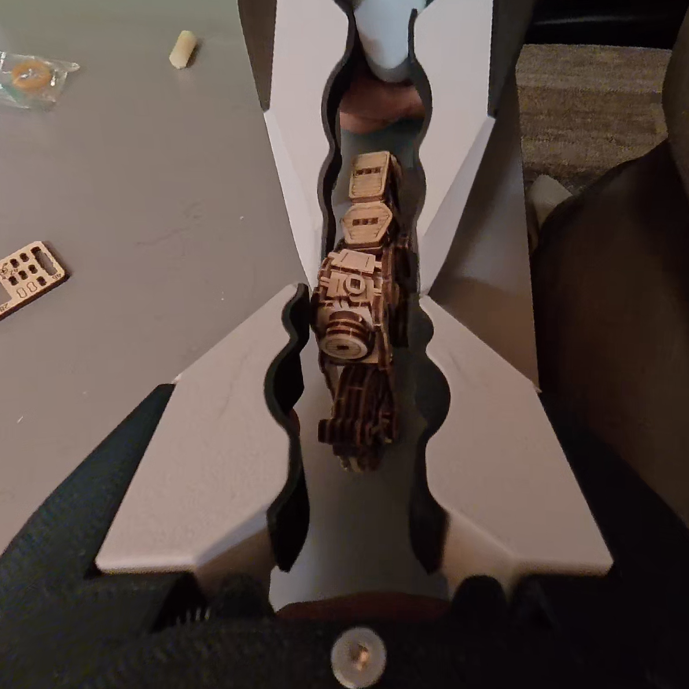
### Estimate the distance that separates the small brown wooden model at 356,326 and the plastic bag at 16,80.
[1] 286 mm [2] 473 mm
1

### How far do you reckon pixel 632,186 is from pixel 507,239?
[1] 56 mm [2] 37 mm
1

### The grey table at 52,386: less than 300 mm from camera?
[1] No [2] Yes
2

